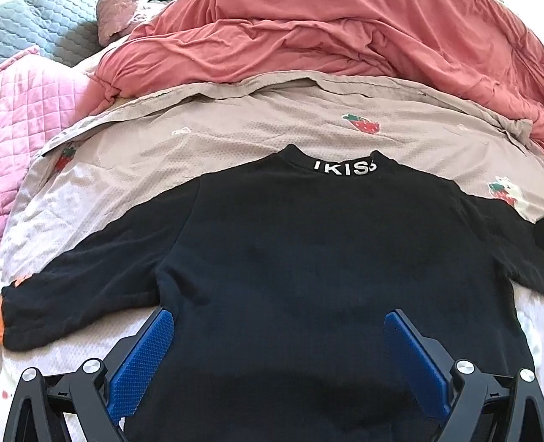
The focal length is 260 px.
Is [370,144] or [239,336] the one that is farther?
[370,144]

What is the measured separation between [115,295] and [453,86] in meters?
0.756

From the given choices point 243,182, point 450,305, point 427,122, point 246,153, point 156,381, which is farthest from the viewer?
point 427,122

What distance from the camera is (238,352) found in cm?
18.8

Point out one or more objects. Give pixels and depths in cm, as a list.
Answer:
- rumpled coral duvet (345, 34): 45.5 cm
- beige waffle-textured blanket (240, 131): 39.5 cm

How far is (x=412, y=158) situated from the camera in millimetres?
364

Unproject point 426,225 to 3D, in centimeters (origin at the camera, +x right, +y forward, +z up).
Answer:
(18.6, 27.4, -0.3)

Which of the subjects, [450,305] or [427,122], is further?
[427,122]

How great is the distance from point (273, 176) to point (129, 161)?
246 mm

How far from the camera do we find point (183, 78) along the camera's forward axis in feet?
1.522

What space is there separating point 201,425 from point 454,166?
487 mm

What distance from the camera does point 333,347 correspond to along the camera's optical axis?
190 millimetres

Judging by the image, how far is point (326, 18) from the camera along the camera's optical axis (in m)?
0.444

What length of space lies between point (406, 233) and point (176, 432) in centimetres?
30.3

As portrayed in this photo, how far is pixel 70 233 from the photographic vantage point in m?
0.290

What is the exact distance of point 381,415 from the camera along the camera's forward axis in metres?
0.150

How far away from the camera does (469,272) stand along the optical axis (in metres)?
0.230

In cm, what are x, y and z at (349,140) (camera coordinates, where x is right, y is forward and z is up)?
(11.8, 37.9, 12.6)
